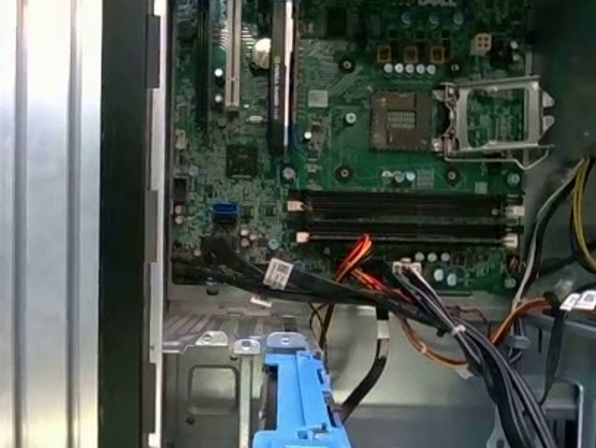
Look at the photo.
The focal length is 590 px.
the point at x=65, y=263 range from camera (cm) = 41.5
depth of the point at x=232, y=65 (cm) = 39.7
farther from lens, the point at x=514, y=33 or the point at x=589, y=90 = point at x=514, y=33
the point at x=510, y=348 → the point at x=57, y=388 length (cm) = 32.0
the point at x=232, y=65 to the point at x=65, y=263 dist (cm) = 18.5
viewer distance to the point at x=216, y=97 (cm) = 40.2
